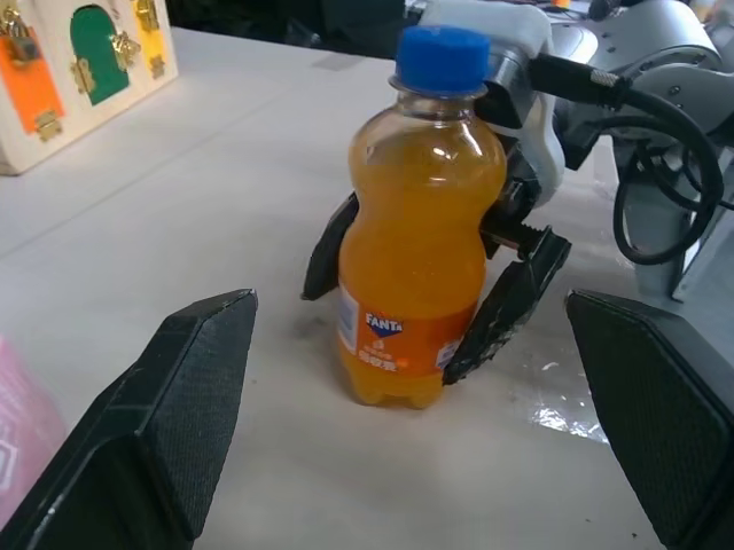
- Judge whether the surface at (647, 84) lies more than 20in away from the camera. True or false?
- false
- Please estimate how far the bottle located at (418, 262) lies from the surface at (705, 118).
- 6.8in
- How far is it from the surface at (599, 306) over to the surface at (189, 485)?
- 3.1in
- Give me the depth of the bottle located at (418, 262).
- 6.1in
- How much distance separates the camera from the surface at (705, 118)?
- 8.4in
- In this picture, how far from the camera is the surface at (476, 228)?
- 6.1in
